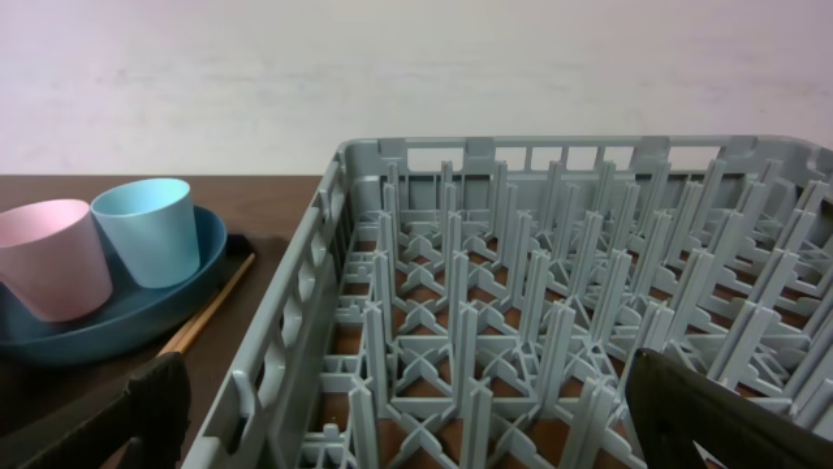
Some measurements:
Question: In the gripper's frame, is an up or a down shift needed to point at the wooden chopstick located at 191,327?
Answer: down

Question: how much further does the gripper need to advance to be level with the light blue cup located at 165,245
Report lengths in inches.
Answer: 9.7in

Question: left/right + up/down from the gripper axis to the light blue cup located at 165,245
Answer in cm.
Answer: left by 21.1cm and down by 8.7cm

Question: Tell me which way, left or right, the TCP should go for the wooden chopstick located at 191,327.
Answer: left

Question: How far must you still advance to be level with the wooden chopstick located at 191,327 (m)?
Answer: 0.201m

